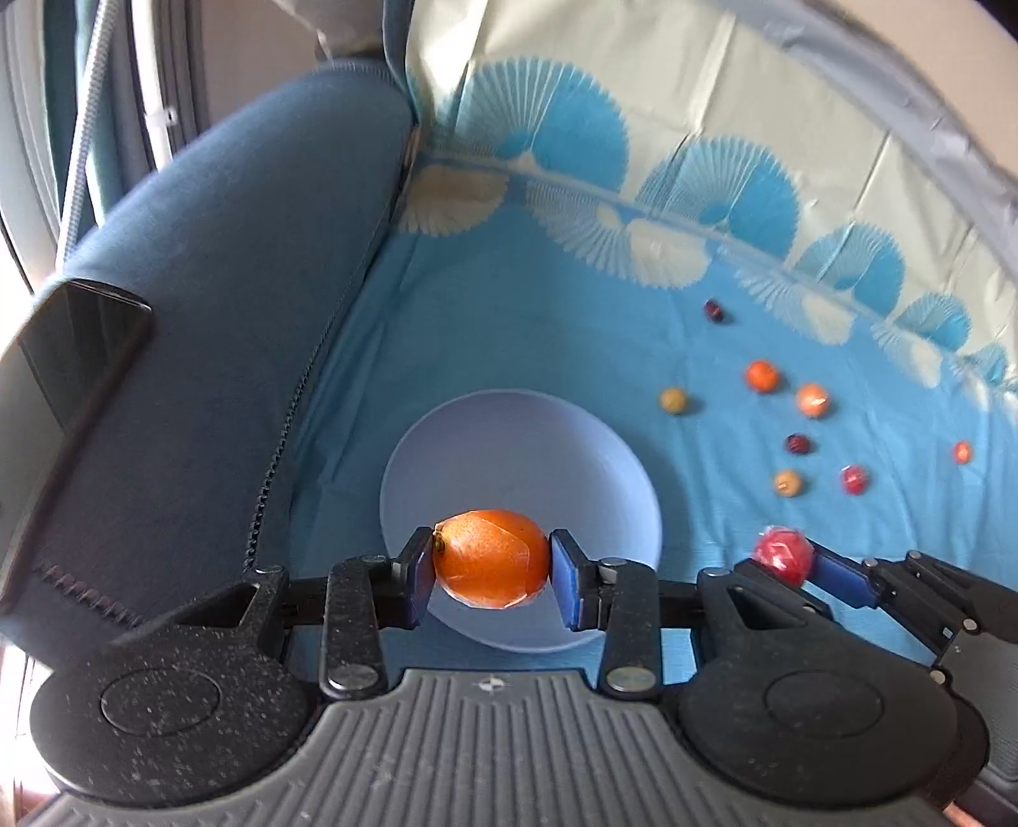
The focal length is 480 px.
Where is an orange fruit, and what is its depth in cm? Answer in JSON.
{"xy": [493, 558], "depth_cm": 12.5}
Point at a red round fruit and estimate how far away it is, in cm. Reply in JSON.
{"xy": [782, 549], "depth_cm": 17.8}
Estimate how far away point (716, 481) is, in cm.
39.1
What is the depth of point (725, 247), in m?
0.61
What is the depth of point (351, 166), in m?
0.38
